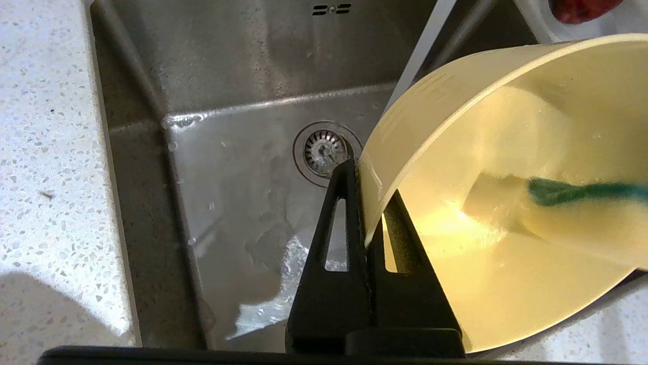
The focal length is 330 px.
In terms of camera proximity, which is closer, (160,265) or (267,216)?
(160,265)

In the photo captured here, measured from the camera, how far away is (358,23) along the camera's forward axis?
0.436m

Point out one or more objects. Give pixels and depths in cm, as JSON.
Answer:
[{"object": "bowl", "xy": [507, 253], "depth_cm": 15.5}, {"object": "drain", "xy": [324, 149], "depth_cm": 53.8}]

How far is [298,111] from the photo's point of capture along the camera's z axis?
54.1cm

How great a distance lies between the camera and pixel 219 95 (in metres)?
0.476

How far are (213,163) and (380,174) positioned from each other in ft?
1.423

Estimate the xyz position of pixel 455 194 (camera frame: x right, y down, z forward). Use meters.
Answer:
(0.062, 0.002, 0.160)

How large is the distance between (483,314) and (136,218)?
270 millimetres

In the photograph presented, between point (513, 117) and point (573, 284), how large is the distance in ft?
0.237

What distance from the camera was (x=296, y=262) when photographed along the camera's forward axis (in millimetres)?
473

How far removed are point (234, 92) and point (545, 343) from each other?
1.520ft

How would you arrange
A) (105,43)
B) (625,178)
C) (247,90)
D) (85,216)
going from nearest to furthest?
(625,178) < (85,216) < (105,43) < (247,90)

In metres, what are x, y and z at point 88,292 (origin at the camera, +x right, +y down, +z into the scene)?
(-0.158, 0.067, 0.219)

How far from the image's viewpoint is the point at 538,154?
147mm

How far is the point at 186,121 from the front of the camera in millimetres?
494

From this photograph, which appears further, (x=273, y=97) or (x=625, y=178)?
(x=273, y=97)

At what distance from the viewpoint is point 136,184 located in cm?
30.6

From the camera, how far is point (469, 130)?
5.74 inches
